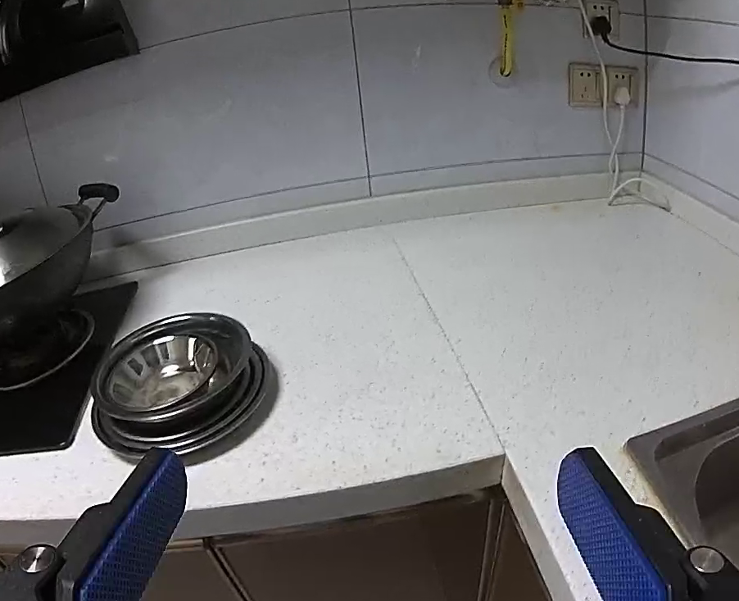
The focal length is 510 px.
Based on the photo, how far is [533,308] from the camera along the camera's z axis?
0.600 m

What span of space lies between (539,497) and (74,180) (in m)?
0.885

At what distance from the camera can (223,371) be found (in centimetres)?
48.8

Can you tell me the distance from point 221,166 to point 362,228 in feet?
0.912

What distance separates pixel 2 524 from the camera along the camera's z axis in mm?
359

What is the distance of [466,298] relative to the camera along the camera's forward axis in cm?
64.3

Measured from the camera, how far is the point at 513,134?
875 mm

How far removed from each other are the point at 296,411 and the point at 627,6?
3.150 ft

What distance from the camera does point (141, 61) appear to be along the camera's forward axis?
717 millimetres

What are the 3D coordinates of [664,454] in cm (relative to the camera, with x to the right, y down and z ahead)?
(24.3, 12.5, 34.6)

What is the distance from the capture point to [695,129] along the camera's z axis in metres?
0.749

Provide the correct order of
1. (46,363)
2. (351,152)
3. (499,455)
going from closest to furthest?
(499,455) → (46,363) → (351,152)

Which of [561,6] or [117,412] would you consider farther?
[561,6]

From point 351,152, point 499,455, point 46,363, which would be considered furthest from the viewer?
point 351,152

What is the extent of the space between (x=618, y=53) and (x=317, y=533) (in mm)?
974

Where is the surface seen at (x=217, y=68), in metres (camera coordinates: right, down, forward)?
(-0.252, -0.391, 0.748)

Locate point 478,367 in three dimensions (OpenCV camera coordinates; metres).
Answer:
(0.114, 0.070, 0.513)

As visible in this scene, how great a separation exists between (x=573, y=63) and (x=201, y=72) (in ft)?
2.216

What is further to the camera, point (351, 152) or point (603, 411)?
point (351, 152)

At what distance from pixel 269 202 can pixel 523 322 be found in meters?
0.505

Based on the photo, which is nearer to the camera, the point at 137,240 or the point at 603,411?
the point at 603,411

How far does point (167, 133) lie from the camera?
0.783m

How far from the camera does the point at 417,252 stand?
2.566 ft
